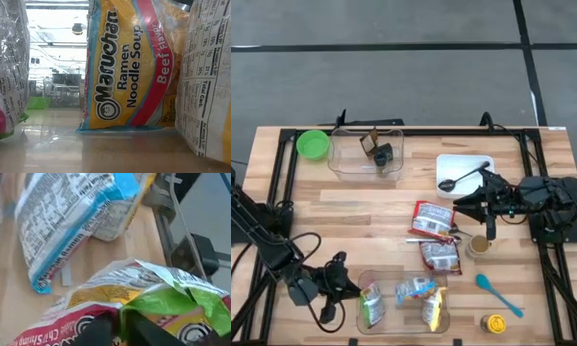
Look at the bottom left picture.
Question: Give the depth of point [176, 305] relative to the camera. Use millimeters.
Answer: It's about 115 mm away.

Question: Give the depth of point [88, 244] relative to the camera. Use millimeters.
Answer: It's about 310 mm away.

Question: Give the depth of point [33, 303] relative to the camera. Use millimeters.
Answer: It's about 238 mm away.

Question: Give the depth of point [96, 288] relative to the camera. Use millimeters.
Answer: It's about 118 mm away.

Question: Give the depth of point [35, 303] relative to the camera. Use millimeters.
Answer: It's about 239 mm away.

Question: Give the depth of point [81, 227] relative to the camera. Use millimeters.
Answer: It's about 196 mm away.

